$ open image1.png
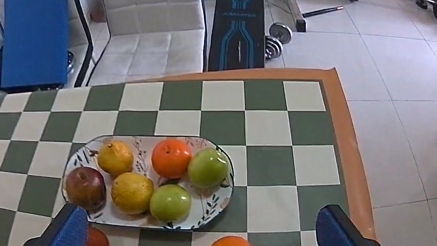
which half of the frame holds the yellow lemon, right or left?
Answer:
left
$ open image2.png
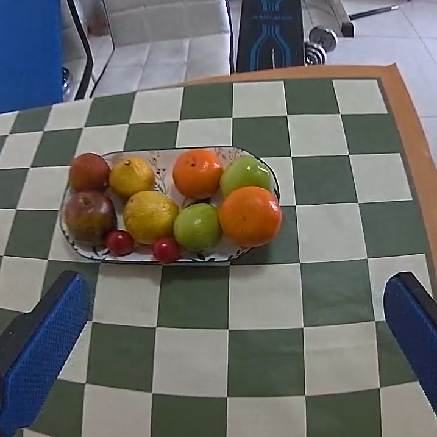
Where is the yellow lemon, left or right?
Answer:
left
